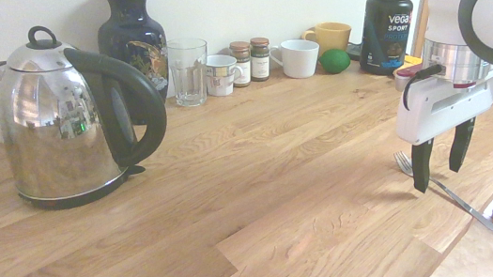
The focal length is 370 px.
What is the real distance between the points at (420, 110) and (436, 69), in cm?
6.1
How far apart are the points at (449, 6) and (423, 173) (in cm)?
23.5
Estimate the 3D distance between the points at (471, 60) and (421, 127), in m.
0.104
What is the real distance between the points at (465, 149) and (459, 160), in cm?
1.9
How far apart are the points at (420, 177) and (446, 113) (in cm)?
10.8
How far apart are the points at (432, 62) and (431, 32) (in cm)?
3.9
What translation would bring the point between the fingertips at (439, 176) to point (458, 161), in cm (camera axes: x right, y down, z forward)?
3.6, -2.2, 1.1
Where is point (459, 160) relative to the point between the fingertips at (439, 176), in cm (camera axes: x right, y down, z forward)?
3.6, -2.4, 0.9
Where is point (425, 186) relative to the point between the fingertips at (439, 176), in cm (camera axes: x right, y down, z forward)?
-3.3, 0.8, -3.7
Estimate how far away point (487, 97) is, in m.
0.557
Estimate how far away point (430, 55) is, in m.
0.486
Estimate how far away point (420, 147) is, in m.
0.515
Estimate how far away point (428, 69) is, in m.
0.469
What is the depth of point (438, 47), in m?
0.472
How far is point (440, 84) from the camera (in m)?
0.470
